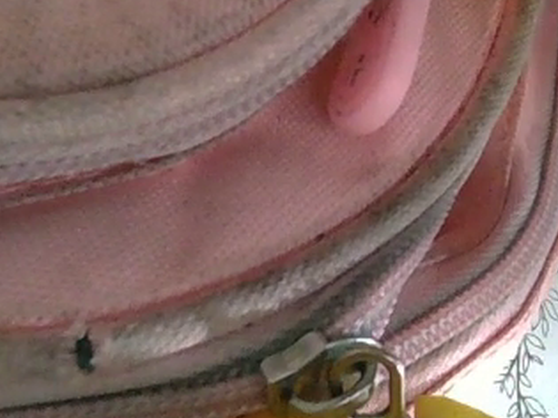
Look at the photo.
the surface at x=379, y=183 depth: 9.8 centimetres.
3D distance between the surface at x=39, y=378 and the surface at x=255, y=388: 2.6 centimetres.
the surface at x=291, y=255 range from camera: 9.4 centimetres.
the surface at x=399, y=190 → the surface at x=514, y=263 length: 2.9 centimetres.
lens-to-surface at x=399, y=190 distance: 9.8 centimetres.
the surface at x=255, y=388 distance to camera: 9.3 centimetres.
the surface at x=39, y=378 camera range: 8.8 centimetres.
